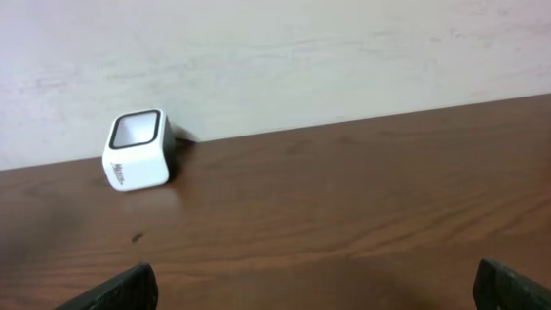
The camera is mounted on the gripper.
The small white scanner lies roughly 18 inches from the fingertips.
